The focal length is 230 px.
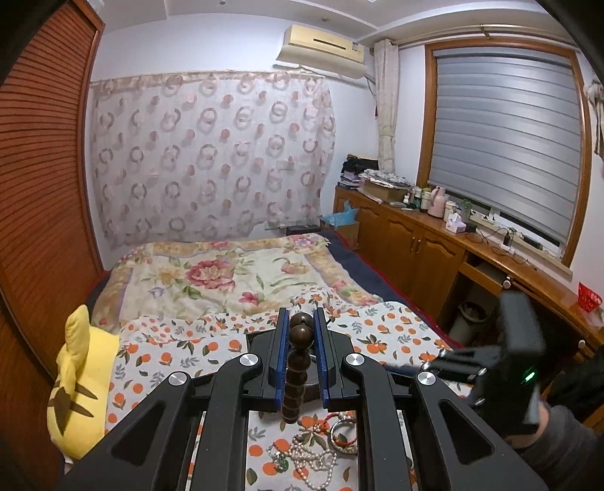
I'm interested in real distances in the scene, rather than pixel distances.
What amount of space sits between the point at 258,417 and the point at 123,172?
2.111 meters

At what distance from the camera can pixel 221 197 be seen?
196.4cm

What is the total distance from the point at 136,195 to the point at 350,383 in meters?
2.192

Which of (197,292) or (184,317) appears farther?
(197,292)

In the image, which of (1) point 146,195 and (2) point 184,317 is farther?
(1) point 146,195

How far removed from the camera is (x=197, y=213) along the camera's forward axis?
1928 mm

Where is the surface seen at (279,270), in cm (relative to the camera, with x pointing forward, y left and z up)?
(123.0, 11.6, -6.9)

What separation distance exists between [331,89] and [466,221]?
1756 mm

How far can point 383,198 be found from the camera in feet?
5.932

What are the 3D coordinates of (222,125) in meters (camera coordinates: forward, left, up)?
(1.678, 0.683, 1.132)

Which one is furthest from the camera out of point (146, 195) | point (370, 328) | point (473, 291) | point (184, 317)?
point (146, 195)

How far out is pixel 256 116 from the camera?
175.7 cm

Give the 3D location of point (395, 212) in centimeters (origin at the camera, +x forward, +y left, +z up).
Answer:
(168.0, -73.0, 34.8)

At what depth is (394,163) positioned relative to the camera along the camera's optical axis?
2.064 m

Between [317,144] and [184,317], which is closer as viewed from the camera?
[184,317]

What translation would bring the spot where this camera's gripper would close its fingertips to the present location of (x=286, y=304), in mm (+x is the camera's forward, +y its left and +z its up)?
(829, 65, -163)

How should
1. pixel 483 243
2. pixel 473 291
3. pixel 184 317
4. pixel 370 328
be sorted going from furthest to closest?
1. pixel 473 291
2. pixel 483 243
3. pixel 184 317
4. pixel 370 328

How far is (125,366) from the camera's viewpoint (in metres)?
0.303

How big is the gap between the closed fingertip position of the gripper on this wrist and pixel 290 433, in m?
0.258

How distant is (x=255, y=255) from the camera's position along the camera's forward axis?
53.24 inches

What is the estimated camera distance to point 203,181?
1829 millimetres

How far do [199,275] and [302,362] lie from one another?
3.712ft

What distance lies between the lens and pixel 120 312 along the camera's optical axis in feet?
2.292

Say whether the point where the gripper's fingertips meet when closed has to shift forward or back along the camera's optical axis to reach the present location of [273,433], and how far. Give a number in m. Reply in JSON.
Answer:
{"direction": "forward", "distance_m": 0.132}

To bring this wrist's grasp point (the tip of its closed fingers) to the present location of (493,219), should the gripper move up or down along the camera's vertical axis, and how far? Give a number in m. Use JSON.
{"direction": "up", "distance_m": 0.323}

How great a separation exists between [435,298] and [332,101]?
77.77 inches

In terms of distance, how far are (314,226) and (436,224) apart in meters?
1.217
